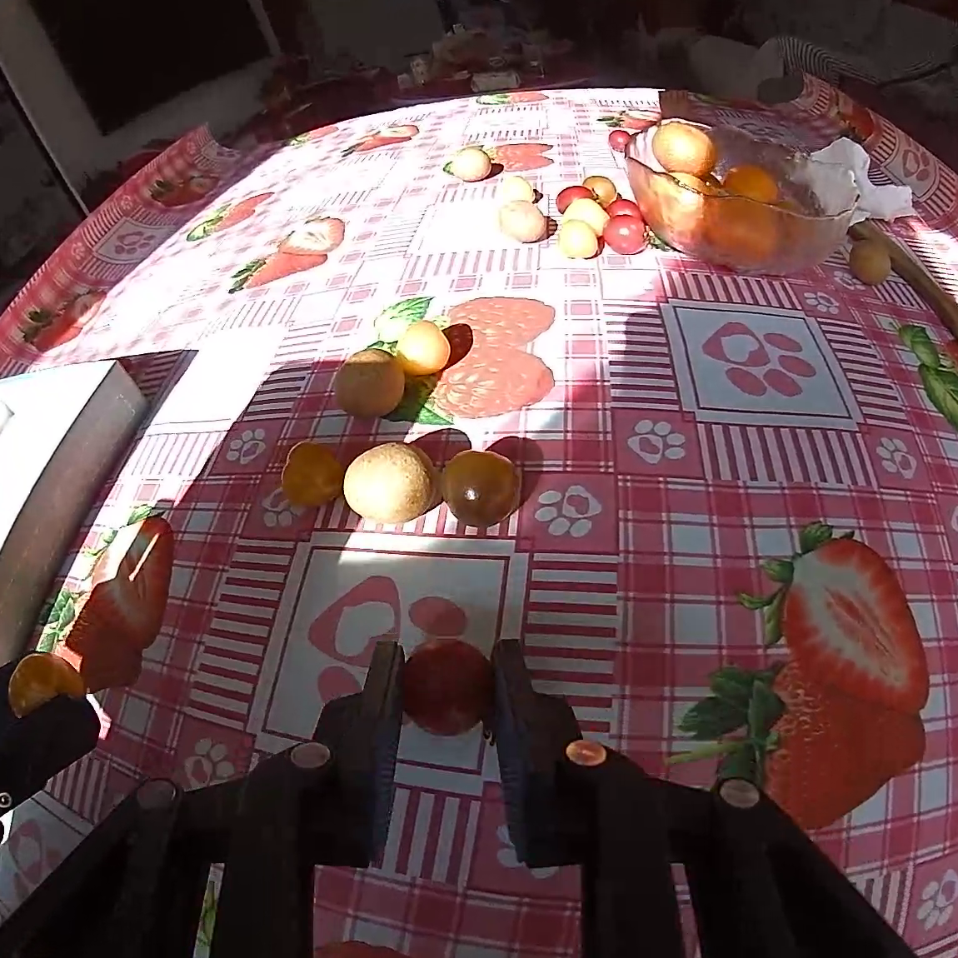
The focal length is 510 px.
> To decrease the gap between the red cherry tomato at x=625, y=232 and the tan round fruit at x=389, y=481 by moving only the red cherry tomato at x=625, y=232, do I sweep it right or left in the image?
Left.
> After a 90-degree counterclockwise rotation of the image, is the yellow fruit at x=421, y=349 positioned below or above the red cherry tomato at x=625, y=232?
Below.
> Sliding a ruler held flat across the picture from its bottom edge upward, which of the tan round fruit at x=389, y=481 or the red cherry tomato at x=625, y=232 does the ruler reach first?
The tan round fruit.
